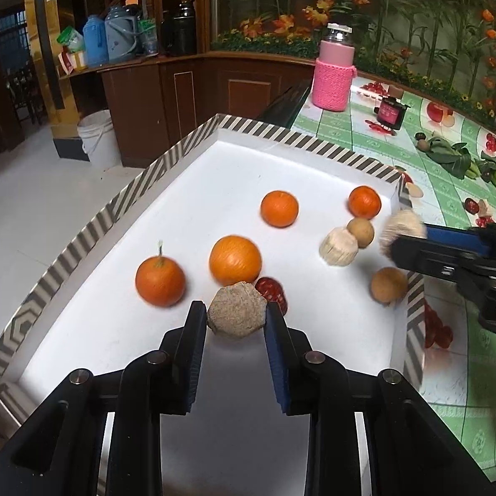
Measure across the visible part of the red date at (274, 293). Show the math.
Physical size ≈ 2.5 cm
Edge pixels: (259, 278), (287, 305)
Size in pixels = sqrt((287 - 259)^2 + (305 - 278)^2) = 39 px
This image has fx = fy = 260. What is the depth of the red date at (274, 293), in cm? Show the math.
Depth = focal length * physical size / size in pixels = 260 * 2.5 / 39 = 16.7 cm
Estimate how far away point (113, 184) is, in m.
1.503
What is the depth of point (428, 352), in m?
0.147
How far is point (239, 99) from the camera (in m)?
1.238
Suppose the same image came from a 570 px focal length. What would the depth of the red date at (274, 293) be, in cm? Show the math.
Depth = focal length * physical size / size in pixels = 570 * 2.5 / 39 = 36.5 cm
